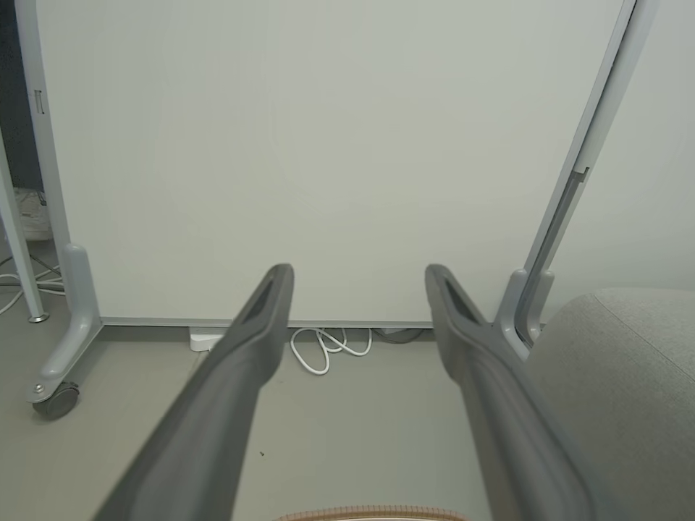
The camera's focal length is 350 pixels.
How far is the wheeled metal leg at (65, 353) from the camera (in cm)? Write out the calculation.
Real size ≈ 27.5 cm
Opposite edges: (49, 417), (88, 262)
Apparent size = √((88 - 49)² + (417 - 262)²) = 160 px
Distance = focal length · real size / apparent size = 350 · 27.5 / 160 = 60.2 cm
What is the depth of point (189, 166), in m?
0.615
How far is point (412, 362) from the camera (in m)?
0.848
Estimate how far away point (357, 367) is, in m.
0.807
